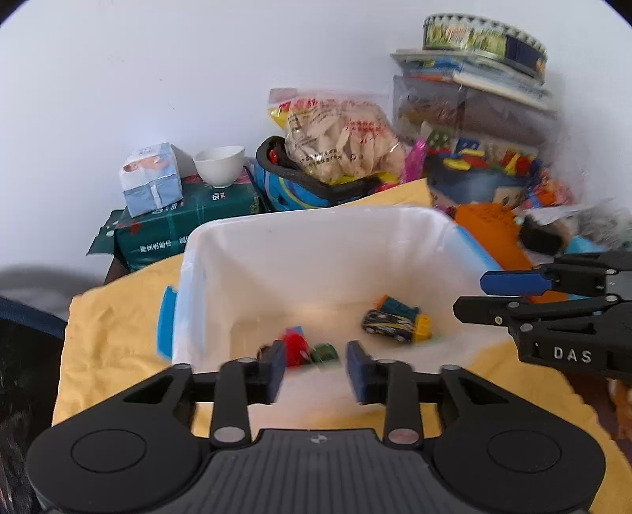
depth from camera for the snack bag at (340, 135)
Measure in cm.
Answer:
47.8cm
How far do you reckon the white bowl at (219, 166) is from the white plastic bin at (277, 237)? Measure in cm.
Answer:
25.5cm
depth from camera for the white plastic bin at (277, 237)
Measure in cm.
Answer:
30.1cm
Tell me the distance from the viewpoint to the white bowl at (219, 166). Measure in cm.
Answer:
46.3cm
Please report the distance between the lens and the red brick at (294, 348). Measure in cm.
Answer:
29.7cm
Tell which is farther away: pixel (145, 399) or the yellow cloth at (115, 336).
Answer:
the yellow cloth at (115, 336)
